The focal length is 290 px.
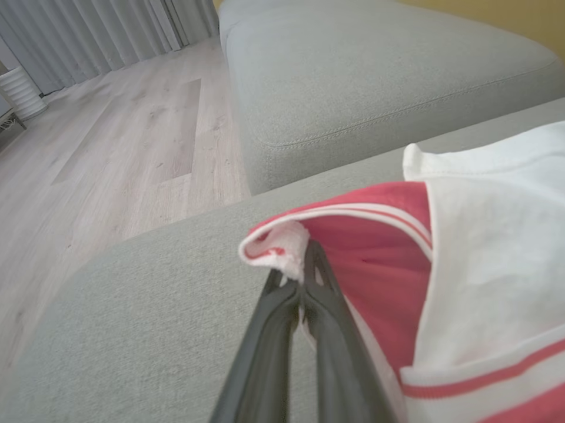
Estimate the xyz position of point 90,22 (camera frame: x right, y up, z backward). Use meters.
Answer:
(-1.824, 1.812, -2.827)

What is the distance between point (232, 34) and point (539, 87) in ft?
3.322

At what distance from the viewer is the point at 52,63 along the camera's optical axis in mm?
2979

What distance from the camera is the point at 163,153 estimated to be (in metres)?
1.312

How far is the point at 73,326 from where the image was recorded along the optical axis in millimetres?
244

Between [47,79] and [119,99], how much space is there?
1.586m

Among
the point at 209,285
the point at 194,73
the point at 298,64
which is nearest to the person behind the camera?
the point at 209,285

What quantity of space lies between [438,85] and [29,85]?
325.8cm

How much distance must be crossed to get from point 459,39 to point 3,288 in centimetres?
138.0

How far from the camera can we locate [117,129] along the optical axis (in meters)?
1.702

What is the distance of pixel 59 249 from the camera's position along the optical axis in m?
0.982

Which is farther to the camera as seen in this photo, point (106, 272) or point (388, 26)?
point (388, 26)

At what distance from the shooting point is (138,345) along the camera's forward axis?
20.4 centimetres

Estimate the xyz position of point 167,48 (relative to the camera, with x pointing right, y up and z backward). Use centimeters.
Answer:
(-117.4, 167.4, -304.9)

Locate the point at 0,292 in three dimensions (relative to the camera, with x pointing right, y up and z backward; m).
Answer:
(-0.881, -0.254, -0.898)

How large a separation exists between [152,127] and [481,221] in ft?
5.673

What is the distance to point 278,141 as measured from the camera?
44.3 cm

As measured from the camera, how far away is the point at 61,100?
2.733 m

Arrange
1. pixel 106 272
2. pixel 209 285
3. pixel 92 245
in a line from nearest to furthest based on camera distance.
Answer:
pixel 209 285 < pixel 106 272 < pixel 92 245

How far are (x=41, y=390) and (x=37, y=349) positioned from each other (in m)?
0.049

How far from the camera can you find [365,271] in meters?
0.112

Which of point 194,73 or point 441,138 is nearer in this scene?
point 441,138

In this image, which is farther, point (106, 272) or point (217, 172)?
point (217, 172)
